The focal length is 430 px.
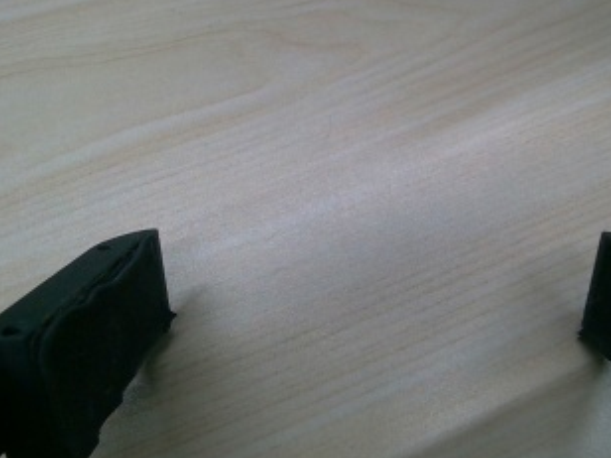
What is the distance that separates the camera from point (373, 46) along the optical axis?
13.3cm

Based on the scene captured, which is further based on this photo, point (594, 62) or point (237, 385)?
point (594, 62)

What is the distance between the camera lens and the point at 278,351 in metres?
0.096

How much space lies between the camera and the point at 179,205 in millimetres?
114

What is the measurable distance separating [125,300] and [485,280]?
77 millimetres

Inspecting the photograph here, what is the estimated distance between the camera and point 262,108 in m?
0.125

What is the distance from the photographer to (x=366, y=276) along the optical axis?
102 millimetres

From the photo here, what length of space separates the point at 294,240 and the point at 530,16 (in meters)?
0.108

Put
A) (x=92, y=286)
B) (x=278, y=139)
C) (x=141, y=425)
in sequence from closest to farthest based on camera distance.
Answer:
(x=92, y=286) → (x=141, y=425) → (x=278, y=139)

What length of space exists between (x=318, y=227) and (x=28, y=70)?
105 mm

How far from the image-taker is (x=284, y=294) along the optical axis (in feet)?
0.333

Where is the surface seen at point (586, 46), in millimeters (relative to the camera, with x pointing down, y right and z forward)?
(-57, 88, 128)

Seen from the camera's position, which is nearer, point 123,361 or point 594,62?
point 123,361

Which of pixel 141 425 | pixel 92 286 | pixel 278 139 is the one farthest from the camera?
pixel 278 139

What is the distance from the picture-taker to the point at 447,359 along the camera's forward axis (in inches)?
3.64

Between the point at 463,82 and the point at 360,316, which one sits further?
the point at 463,82

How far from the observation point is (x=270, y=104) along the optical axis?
0.126m

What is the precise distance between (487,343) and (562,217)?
39 millimetres

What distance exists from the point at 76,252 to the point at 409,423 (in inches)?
3.46

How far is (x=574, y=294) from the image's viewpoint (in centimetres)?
9.6

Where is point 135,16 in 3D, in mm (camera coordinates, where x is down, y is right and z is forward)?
(-70, -55, 145)

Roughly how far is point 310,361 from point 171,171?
62 millimetres

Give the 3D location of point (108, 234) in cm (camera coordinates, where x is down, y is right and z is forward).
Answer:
(0.1, -4.9, 11.2)
